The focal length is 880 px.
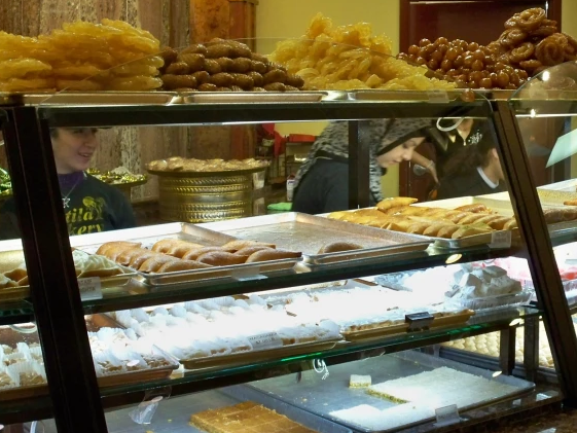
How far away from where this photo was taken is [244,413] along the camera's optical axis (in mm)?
2292

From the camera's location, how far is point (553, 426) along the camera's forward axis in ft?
7.20

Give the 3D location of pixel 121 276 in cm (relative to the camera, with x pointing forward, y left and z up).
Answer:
(187, 35, -13)

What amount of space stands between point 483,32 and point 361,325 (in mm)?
6131

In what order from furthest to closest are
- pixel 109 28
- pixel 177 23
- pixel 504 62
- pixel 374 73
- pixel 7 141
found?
pixel 177 23 > pixel 504 62 > pixel 374 73 > pixel 109 28 > pixel 7 141

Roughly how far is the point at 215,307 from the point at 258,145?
1.57 feet

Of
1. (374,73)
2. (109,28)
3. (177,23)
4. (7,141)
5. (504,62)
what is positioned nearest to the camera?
(7,141)

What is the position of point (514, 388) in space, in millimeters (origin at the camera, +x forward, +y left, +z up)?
(2388, -618, -469)

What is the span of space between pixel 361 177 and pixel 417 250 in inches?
24.4

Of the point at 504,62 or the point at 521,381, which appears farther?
the point at 504,62

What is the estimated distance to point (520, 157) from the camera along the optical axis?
7.96ft

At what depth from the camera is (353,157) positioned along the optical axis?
2.87 m

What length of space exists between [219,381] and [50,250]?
468mm

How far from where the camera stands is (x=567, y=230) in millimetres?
2591

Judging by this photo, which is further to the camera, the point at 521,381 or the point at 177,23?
the point at 177,23

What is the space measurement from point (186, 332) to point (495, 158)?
3.29ft

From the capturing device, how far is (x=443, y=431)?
210cm

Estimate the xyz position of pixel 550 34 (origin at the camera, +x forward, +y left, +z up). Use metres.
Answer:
(3.41, -1.03, 0.71)

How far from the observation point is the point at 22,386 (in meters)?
1.71

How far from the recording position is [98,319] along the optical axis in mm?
2280

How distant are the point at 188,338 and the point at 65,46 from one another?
0.74 meters

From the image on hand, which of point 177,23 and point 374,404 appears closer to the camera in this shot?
point 374,404

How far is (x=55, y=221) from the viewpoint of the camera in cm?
172
